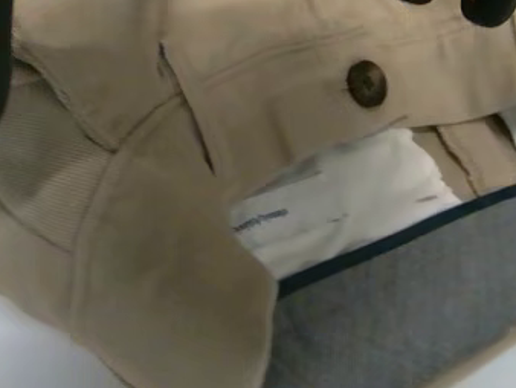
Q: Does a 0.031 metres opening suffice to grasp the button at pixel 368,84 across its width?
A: Yes.
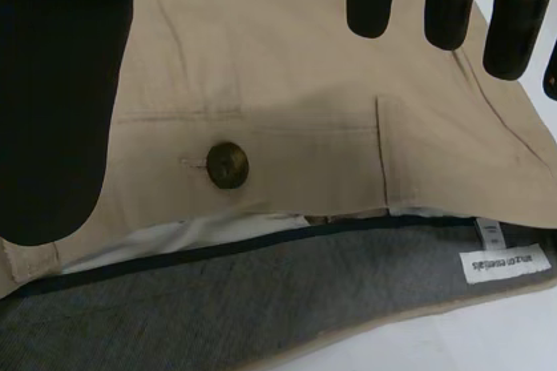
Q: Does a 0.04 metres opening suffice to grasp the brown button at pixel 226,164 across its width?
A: Yes.
